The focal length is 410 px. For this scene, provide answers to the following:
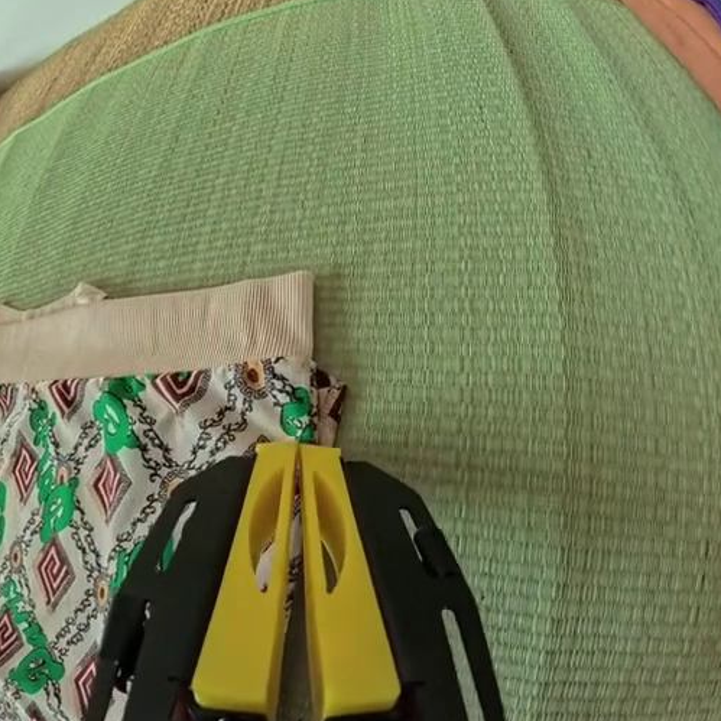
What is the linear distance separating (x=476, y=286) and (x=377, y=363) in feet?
0.22

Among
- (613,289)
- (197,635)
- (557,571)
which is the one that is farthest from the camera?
(613,289)

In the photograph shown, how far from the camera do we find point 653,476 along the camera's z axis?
163mm

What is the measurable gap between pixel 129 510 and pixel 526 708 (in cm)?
24.4

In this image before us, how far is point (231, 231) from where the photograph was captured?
26.7 centimetres

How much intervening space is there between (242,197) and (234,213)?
1.4 centimetres

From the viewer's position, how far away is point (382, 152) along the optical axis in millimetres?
260

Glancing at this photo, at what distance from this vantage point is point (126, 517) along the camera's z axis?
0.668 feet

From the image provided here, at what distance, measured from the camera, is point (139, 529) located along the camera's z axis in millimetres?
200

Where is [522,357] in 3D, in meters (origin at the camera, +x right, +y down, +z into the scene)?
(0.079, -0.004, 0.194)

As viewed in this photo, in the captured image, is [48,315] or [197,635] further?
[48,315]

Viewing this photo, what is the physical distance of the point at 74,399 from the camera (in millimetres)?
250

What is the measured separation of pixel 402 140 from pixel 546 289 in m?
0.14

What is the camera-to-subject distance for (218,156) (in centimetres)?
30.0

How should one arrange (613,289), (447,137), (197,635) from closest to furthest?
(197,635)
(613,289)
(447,137)

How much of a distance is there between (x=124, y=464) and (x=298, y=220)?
18.8 cm

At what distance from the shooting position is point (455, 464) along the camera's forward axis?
0.18m

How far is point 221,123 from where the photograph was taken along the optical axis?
1.035 feet

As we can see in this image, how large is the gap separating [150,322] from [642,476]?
0.973 feet

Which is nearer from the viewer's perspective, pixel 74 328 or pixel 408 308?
pixel 408 308

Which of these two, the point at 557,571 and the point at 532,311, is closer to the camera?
the point at 557,571

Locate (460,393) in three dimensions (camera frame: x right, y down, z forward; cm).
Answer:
(4.8, 1.5, 19.6)

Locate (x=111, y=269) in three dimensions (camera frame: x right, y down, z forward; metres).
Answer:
(-0.193, -0.082, 0.289)
